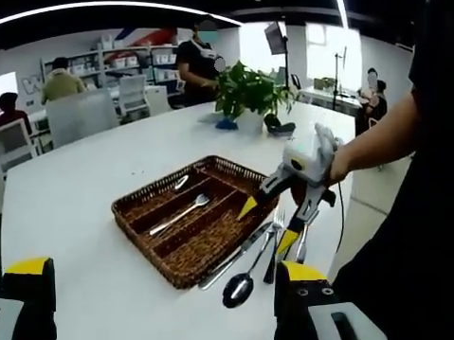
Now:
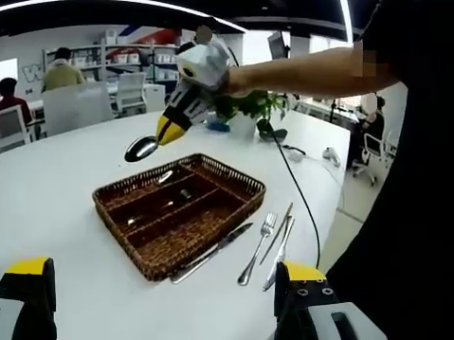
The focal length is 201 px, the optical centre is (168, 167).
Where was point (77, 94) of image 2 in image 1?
[79, 102]
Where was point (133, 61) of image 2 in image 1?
[131, 63]
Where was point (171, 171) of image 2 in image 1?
[186, 176]
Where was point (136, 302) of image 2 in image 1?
[166, 312]
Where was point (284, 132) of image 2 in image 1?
[292, 125]
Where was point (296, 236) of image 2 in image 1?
[314, 231]
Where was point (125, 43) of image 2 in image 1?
[122, 46]
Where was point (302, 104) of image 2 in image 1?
[304, 93]
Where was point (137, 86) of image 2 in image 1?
[139, 89]
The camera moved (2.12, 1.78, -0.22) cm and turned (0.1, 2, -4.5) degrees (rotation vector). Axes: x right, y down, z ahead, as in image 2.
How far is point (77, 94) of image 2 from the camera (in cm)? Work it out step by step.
In image 1: (79, 102)
Lens distortion: too large to triangulate
Depth by eye: about 113.3 cm
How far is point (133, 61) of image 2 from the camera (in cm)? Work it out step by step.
In image 1: (131, 63)
Lens distortion: too large to triangulate
Depth by eye: about 499.4 cm
